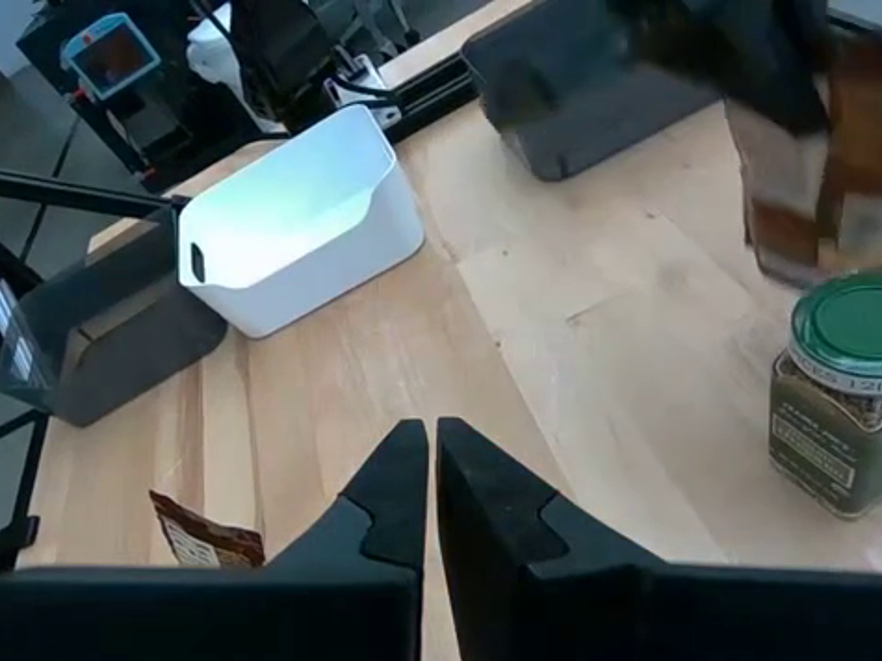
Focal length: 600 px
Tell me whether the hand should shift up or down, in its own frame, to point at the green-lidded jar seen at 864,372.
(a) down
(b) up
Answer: a
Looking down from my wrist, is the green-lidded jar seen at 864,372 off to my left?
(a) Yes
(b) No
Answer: b
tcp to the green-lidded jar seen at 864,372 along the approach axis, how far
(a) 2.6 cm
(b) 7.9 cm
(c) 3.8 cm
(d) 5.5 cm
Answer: b
